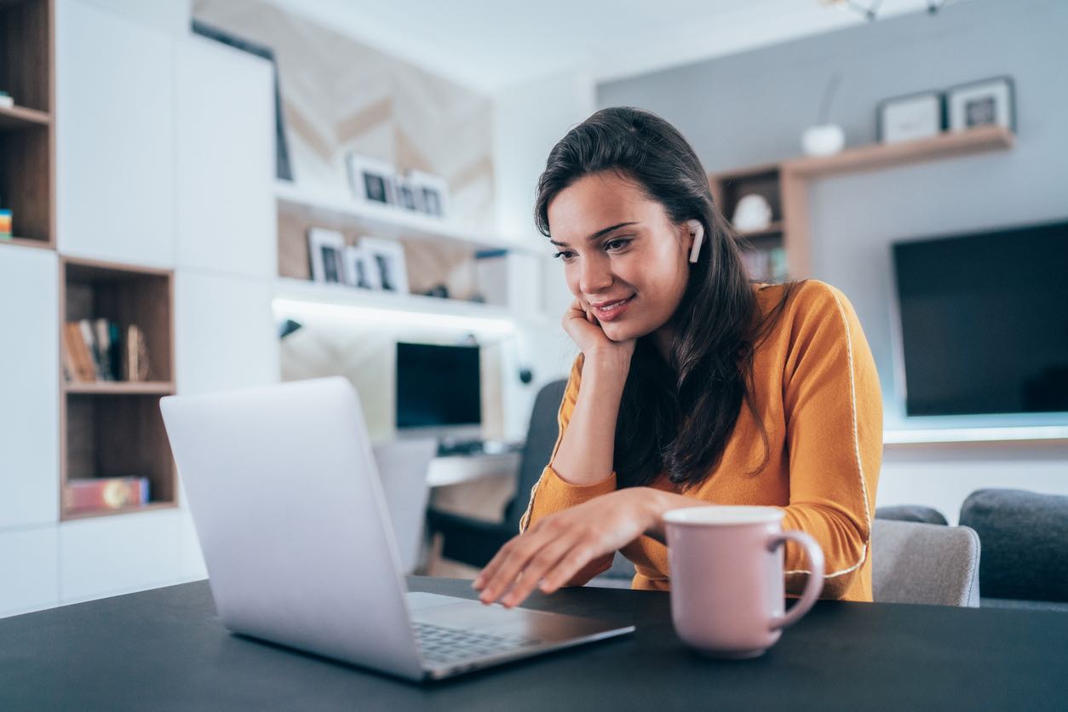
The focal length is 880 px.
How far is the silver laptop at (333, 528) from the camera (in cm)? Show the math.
Opposite edges: (160, 401), (632, 632)
Real size: about 38.7 cm
Size in pixels = sqrt((632 - 160)^2 + (632 - 401)^2) = 525 px
Depth = focal length * real size / size in pixels = 880 * 38.7 / 525 = 64.9 cm
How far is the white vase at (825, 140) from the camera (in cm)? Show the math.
Opposite edges: (800, 140), (845, 140)
Real size: about 22.4 cm
Size in pixels = 845 - 800 = 45 px
Depth = focal length * real size / size in pixels = 880 * 22.4 / 45 = 438.0 cm
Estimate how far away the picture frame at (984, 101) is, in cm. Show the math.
Opposite edges: (946, 104), (1014, 104)
Real size: about 32.1 cm
Size in pixels = 1014 - 946 = 68 px
Depth = focal length * real size / size in pixels = 880 * 32.1 / 68 = 415.4 cm
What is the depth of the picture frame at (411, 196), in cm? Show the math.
Opposite edges: (408, 177), (408, 210)
Real size: about 17.0 cm
Size in pixels = 210 - 177 = 33 px
Depth = focal length * real size / size in pixels = 880 * 17.0 / 33 = 453.3 cm
